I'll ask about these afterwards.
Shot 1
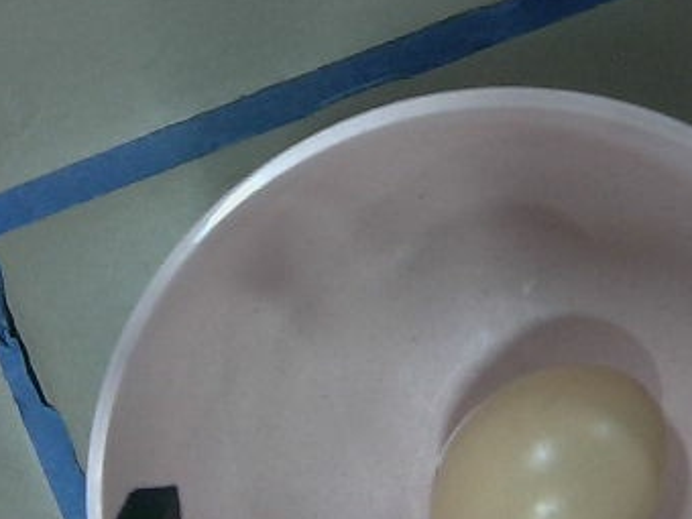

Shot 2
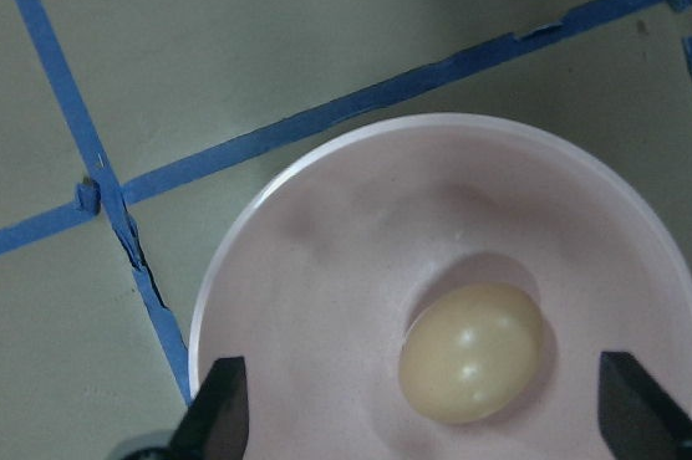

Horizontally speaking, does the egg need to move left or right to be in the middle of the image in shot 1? Left.
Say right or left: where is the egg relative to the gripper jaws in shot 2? Right.
